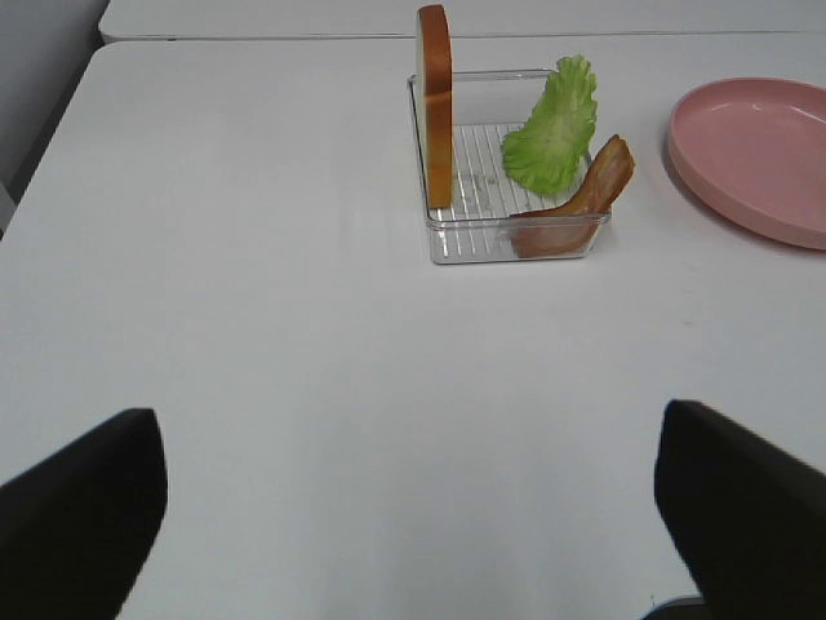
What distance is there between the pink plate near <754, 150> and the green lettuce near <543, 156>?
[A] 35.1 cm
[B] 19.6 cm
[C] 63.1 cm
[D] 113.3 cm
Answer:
B
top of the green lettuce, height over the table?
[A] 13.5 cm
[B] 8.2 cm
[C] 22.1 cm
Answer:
B
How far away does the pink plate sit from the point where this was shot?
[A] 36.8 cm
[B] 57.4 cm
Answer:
B
